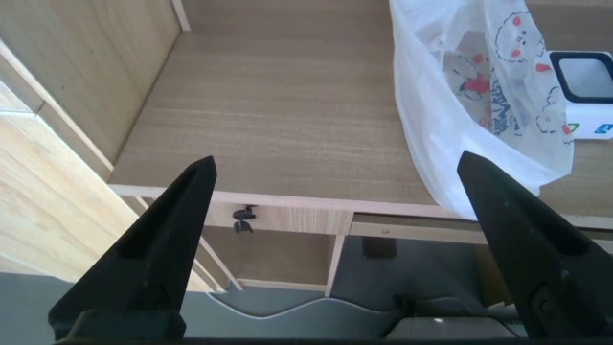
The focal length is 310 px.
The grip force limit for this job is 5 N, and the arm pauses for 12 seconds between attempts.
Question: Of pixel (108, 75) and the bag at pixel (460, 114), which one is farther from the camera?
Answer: pixel (108, 75)

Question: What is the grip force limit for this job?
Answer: 5 N

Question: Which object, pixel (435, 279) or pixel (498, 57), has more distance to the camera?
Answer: pixel (435, 279)

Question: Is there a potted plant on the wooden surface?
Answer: No, there is no potted plant on the wooden surface.

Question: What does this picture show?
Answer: Two black gripper fingers are above a wooden desk that holds a white printed plastic bag and a small white box-like item, with a cable on the grey floor below.

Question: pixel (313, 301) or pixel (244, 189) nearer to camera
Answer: pixel (244, 189)

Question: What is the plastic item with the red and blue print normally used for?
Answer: Carrying or holding things

